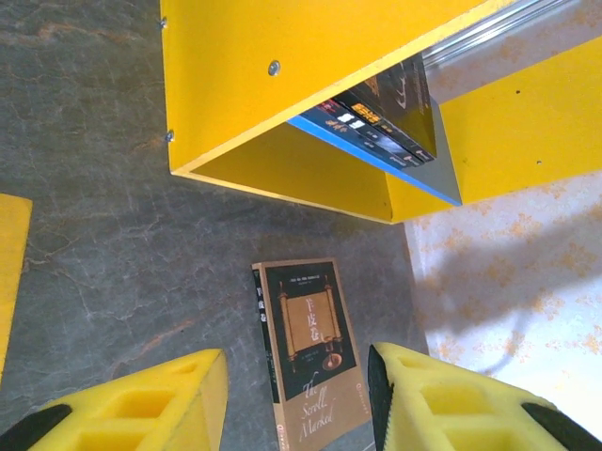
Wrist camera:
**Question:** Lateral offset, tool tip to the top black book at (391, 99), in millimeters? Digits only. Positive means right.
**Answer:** 78

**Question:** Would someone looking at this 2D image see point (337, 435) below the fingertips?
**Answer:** yes

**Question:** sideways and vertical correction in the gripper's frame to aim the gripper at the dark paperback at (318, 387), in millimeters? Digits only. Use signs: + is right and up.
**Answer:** 20, -277

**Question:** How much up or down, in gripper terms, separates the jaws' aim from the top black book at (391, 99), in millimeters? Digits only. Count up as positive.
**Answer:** 32

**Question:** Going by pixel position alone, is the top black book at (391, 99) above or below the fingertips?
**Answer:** above

